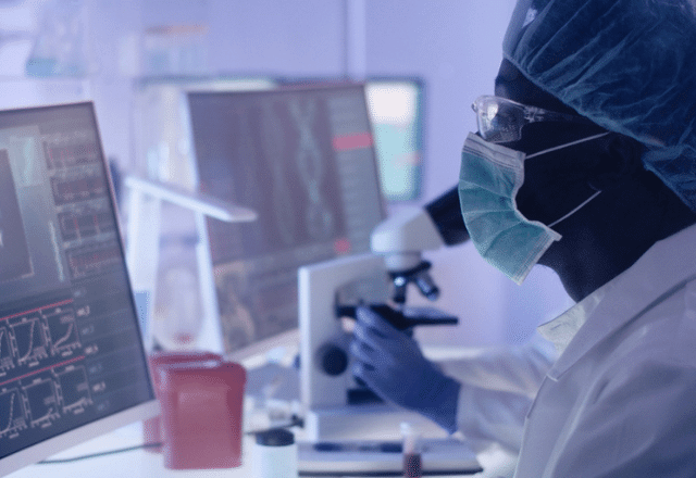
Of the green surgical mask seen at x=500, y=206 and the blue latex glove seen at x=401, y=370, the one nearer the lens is the green surgical mask.
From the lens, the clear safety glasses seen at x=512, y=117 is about 4 ft away.
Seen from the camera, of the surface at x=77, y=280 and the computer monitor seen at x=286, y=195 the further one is the computer monitor seen at x=286, y=195.
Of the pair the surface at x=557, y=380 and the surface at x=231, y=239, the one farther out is the surface at x=231, y=239.
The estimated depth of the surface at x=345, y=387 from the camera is 5 ft.
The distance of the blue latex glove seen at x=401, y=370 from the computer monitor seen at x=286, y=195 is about 1 ft.
